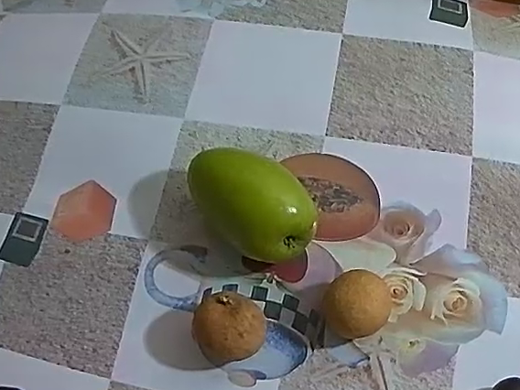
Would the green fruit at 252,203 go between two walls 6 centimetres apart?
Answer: Yes.
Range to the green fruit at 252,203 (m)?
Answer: 0.205 metres.
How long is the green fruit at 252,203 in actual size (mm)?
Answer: close to 57 millimetres
